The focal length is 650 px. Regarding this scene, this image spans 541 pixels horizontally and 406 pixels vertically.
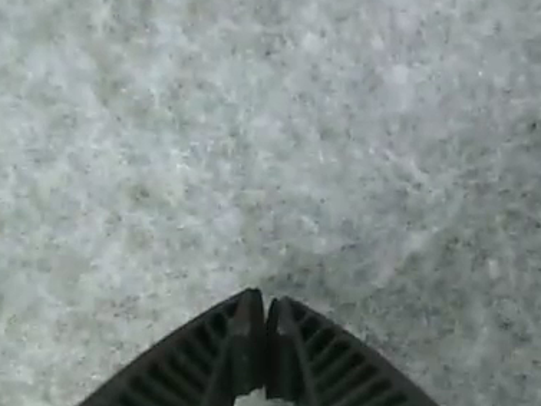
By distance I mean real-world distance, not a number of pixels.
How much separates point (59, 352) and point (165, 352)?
6.0 centimetres

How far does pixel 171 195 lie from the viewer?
160 millimetres

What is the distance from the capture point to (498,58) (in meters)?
0.158

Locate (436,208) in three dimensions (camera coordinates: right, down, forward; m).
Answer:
(0.040, 0.001, 0.157)

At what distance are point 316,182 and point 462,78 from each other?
0.145 feet

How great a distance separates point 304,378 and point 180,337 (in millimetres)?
24

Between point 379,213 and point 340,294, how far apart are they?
0.072 feet

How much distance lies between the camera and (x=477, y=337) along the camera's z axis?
0.507 feet

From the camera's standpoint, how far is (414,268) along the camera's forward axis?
0.513 feet

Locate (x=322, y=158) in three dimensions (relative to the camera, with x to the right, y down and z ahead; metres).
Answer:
(0.013, -0.011, 0.159)

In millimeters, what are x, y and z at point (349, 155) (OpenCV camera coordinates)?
(19, -12, 159)

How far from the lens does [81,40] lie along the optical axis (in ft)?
0.542

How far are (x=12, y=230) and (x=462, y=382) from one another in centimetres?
11.4

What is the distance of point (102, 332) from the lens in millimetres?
159

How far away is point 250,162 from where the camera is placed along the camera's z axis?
0.160 m

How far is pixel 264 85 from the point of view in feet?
0.529

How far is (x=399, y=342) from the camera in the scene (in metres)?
0.156

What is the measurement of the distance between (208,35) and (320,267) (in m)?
0.064
